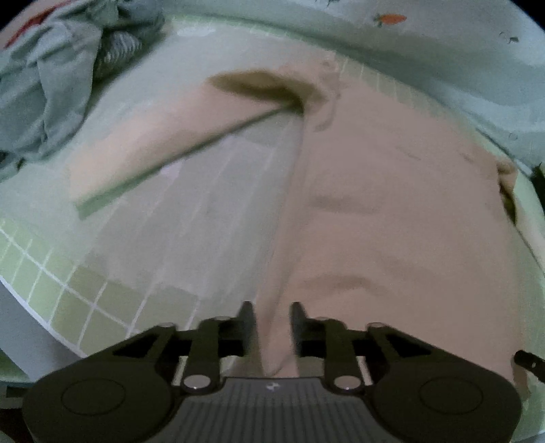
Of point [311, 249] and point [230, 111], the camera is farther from point [230, 111].
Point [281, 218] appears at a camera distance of 222 mm.
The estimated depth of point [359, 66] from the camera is 444 mm.
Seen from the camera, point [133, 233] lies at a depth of 191 mm.
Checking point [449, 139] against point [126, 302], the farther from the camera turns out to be point [449, 139].
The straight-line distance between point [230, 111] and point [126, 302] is 249 mm.
